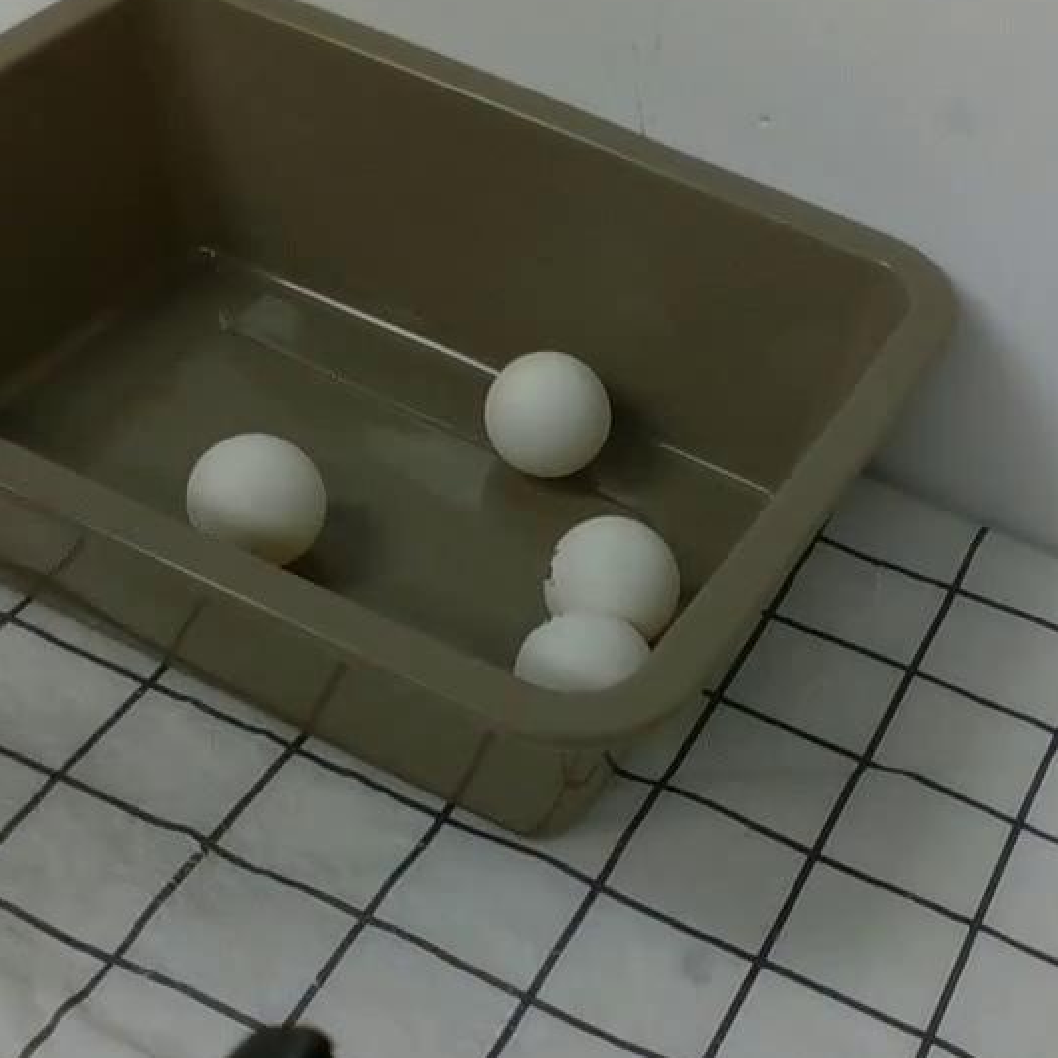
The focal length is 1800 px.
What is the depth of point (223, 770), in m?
0.496
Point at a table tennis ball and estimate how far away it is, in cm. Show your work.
Location: (547, 418)
Endpoints: (547, 352), (547, 478)
Span in the image = 478 - 352 = 126 px
True span ≈ 3.9 cm
Depth = focal length × true span / span in the image = 1800 × 3.9 / 126 = 55.7 cm
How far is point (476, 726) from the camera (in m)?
0.409
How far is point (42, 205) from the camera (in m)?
0.577
